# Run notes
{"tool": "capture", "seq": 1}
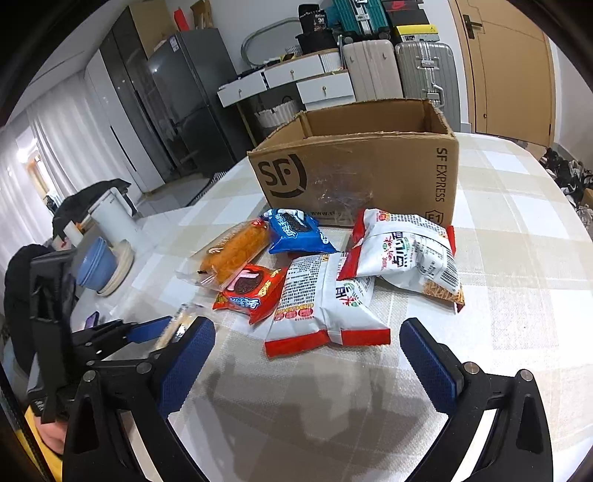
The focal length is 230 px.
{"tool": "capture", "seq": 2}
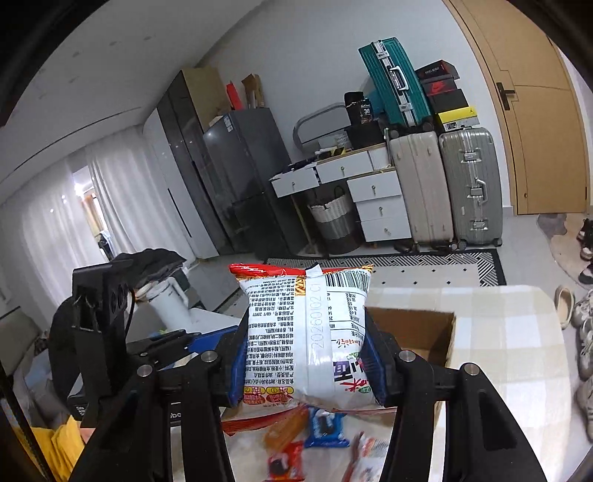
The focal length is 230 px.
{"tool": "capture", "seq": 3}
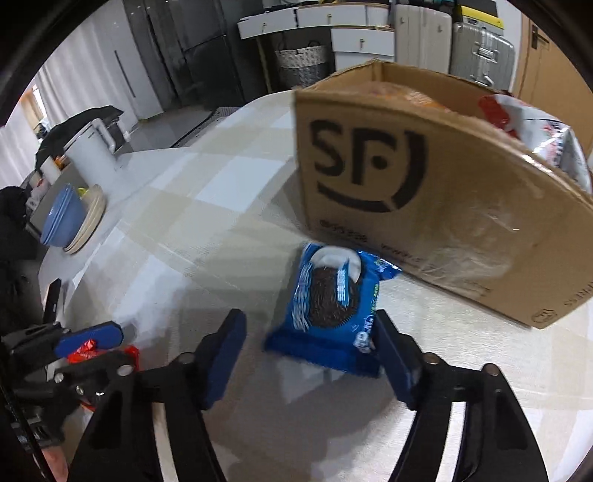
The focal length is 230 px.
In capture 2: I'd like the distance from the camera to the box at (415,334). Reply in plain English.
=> The picture puts the box at (415,334) at a depth of 346 millimeters.
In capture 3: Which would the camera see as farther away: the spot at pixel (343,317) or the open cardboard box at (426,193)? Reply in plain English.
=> Between the spot at pixel (343,317) and the open cardboard box at (426,193), the more distant from the lens is the spot at pixel (343,317).
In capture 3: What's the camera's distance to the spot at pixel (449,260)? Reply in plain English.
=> The estimated depth of the spot at pixel (449,260) from the camera is 110 millimeters.
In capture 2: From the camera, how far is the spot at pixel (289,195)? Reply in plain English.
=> The camera depth at the spot at pixel (289,195) is 2043 millimeters.
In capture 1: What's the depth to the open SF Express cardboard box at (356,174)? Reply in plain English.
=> The open SF Express cardboard box at (356,174) is at a depth of 199 millimeters.
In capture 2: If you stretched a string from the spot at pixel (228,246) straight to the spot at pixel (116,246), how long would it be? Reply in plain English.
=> A straight line from the spot at pixel (228,246) to the spot at pixel (116,246) would be 1764 millimeters long.
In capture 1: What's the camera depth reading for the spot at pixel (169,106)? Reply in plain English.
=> In camera coordinates, the spot at pixel (169,106) has a depth of 1544 millimeters.
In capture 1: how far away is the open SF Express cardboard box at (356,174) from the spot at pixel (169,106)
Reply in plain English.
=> The direct distance between the spot at pixel (169,106) and the open SF Express cardboard box at (356,174) works out to 2367 millimeters.
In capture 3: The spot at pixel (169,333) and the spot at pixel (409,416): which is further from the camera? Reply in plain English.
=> Comparing the spot at pixel (409,416) and the spot at pixel (169,333), the more distant object is the spot at pixel (169,333).
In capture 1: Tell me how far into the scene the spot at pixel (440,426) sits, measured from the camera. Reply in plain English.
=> The camera is separated from the spot at pixel (440,426) by 104 millimeters.
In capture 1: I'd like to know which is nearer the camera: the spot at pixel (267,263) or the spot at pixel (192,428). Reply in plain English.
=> Of the spot at pixel (267,263) and the spot at pixel (192,428), the camera is closer to the spot at pixel (192,428).
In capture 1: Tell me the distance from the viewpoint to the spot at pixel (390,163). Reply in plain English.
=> The z-distance from the camera to the spot at pixel (390,163) is 177 millimeters.
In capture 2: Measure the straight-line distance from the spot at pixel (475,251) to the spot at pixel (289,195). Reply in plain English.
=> The distance separating the spot at pixel (475,251) and the spot at pixel (289,195) is roughly 1629 millimeters.
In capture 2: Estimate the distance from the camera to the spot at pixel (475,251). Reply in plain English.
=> The z-distance from the camera to the spot at pixel (475,251) is 1265 millimeters.
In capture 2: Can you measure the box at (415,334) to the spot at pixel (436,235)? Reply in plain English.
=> distance from the box at (415,334) to the spot at pixel (436,235) is roughly 1307 millimeters
